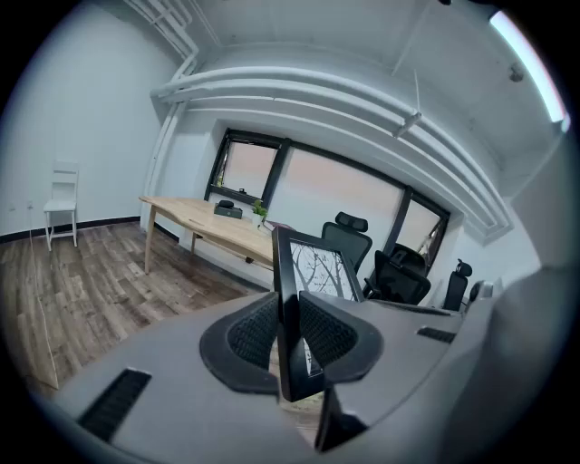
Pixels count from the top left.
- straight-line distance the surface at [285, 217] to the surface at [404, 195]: 1.6 metres
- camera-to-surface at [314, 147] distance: 1.5 metres
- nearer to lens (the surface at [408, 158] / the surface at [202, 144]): the surface at [408, 158]
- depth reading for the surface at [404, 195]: 1.4 metres
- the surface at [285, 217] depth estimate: 1.7 metres
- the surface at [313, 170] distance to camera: 1.6 metres
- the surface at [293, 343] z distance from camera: 0.1 metres
